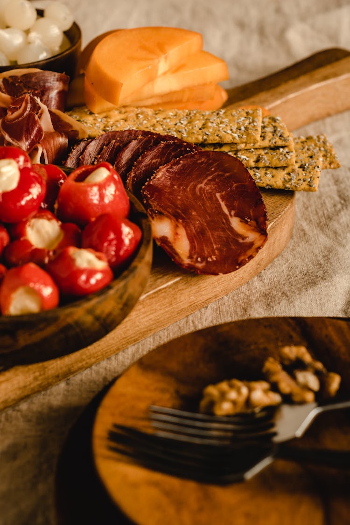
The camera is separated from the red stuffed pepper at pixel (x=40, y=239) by 31.4 centimetres.
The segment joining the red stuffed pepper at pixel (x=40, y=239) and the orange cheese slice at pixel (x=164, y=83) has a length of 18.4 centimetres.
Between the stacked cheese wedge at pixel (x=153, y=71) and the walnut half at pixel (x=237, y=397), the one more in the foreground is the walnut half.
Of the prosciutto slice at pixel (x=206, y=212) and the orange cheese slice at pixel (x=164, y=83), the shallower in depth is the prosciutto slice.
